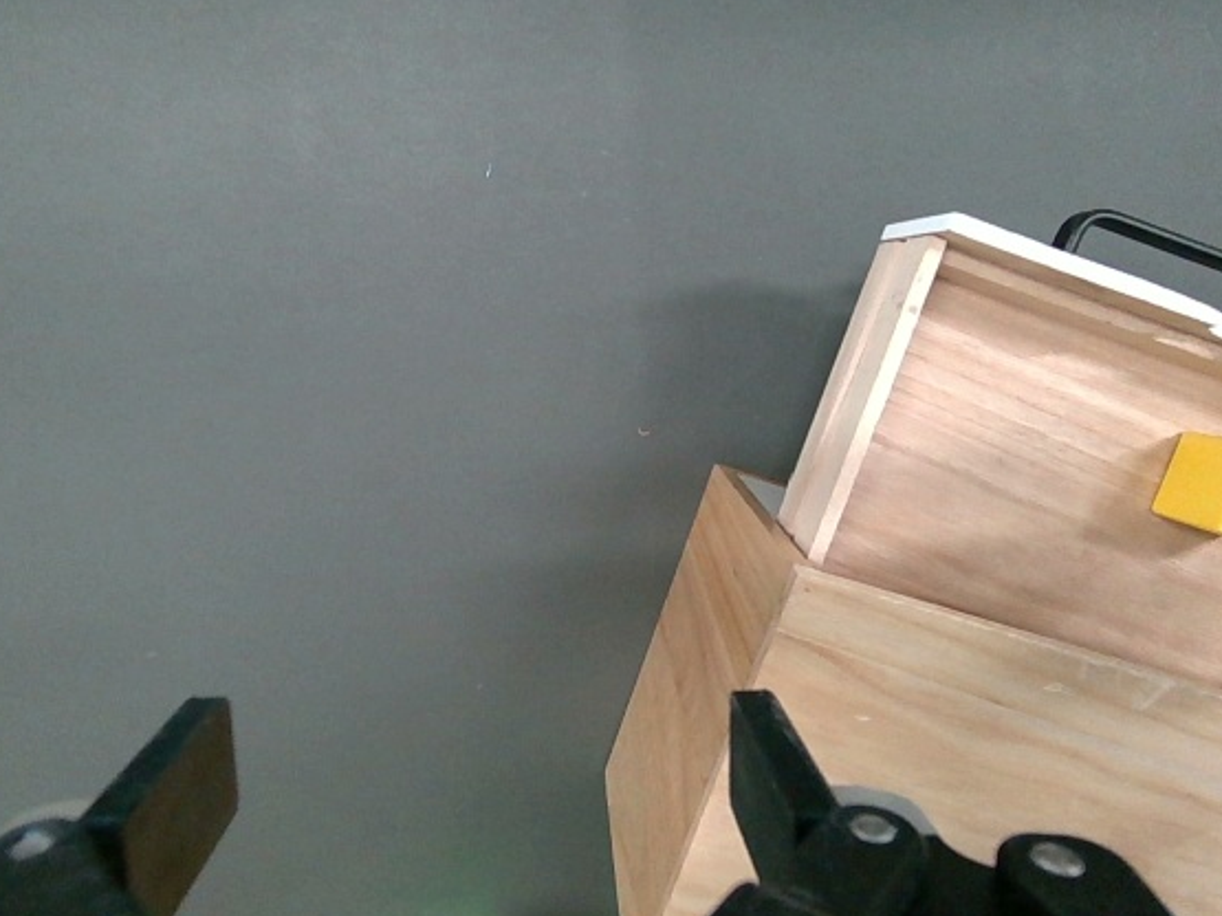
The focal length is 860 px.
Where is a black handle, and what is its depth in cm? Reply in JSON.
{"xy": [1117, 221], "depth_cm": 44.4}
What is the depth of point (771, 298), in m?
0.584
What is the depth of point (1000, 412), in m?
0.488
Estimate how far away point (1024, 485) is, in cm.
49.5
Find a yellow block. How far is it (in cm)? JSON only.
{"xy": [1196, 496], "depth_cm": 46.7}
